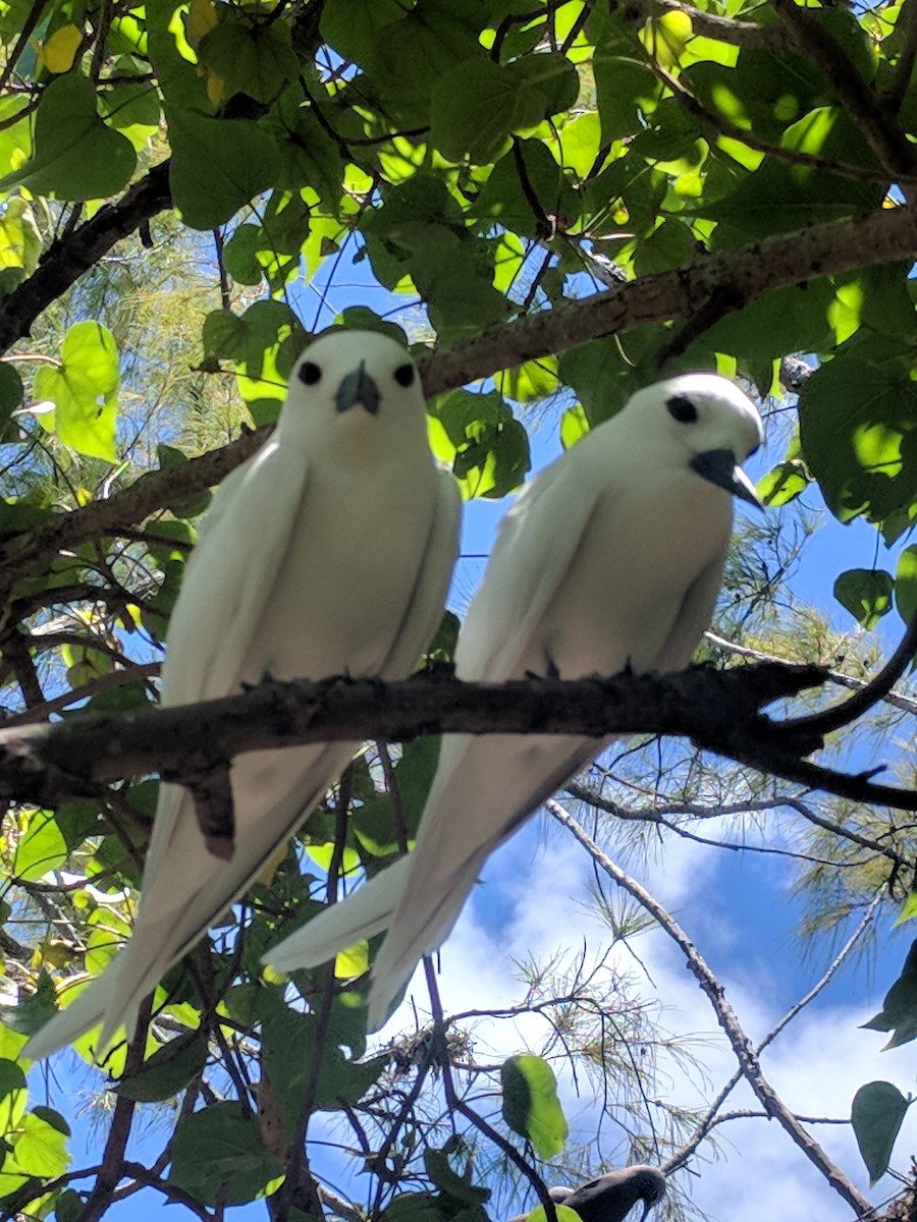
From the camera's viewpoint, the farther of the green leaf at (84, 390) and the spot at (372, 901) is the green leaf at (84, 390).
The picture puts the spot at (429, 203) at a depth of 69.9 cm.
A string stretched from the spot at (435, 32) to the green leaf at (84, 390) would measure 25.2 cm.
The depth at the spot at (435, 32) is 68.9 cm.
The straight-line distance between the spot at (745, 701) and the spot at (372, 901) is 17.3 cm.
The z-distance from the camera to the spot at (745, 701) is 53.6 cm.
